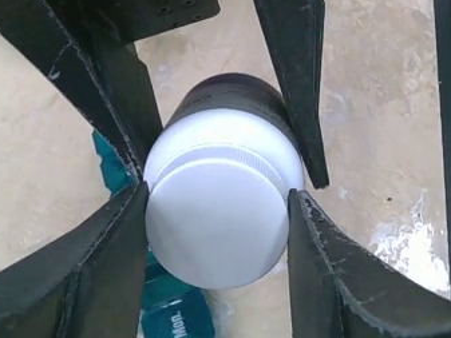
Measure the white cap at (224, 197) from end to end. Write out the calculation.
Actual size: about 5.1 cm
Endpoints: (224, 108), (224, 287)
Size in the image = 287 - 108 = 179 px
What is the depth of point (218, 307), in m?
0.328
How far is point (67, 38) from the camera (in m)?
0.154
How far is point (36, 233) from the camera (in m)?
0.364
